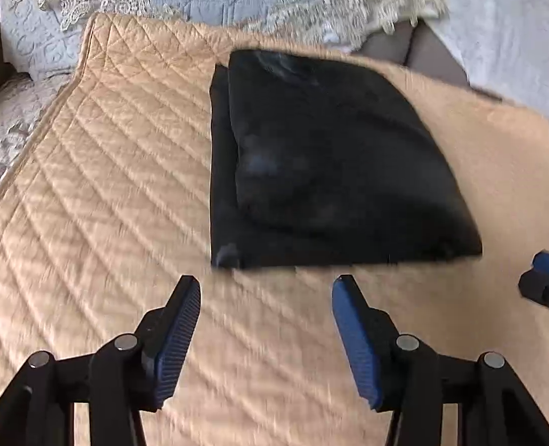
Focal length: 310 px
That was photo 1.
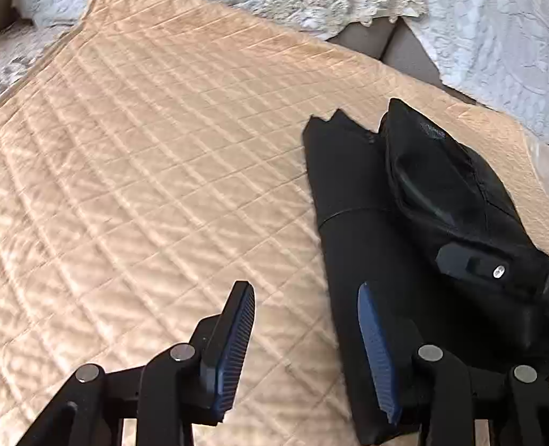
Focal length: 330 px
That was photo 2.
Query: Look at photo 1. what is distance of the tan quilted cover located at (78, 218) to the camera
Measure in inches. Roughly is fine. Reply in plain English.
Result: Looking through the camera, the tan quilted cover located at (78, 218) is about 7 inches away.
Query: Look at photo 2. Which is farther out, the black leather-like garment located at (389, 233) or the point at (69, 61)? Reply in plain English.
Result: Of the black leather-like garment located at (389, 233) and the point at (69, 61), the one sitting further away is the point at (69, 61).
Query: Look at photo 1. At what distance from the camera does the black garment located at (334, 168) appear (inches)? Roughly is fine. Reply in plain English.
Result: The camera is separated from the black garment located at (334, 168) by 7 inches.
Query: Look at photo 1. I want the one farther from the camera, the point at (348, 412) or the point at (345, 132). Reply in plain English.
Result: From the camera's viewpoint, the farther of the point at (348, 412) and the point at (345, 132) is the point at (345, 132).
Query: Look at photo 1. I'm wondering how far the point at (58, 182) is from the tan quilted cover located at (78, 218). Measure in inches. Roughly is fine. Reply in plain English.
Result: The tan quilted cover located at (78, 218) and the point at (58, 182) are 2 inches apart.
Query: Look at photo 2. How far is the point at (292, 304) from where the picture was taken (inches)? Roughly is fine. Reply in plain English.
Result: Measured from the camera, the point at (292, 304) is 7 inches away.
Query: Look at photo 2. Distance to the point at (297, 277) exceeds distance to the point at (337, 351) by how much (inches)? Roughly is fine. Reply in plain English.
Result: The point at (297, 277) sits deeper in the scene than the point at (337, 351), by 1 inch.
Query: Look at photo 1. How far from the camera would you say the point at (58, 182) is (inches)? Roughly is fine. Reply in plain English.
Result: Seen from the camera, the point at (58, 182) lies at a depth of 8 inches.
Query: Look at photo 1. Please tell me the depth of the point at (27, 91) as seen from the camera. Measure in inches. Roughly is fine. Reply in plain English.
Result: Seen from the camera, the point at (27, 91) lies at a depth of 12 inches.
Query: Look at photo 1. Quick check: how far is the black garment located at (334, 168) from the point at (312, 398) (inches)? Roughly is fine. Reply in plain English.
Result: Going straight from the black garment located at (334, 168) to the point at (312, 398) covers 5 inches.
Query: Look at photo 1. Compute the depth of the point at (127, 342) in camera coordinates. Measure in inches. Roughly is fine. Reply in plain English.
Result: The distance between the lens and the point at (127, 342) is 3 inches.
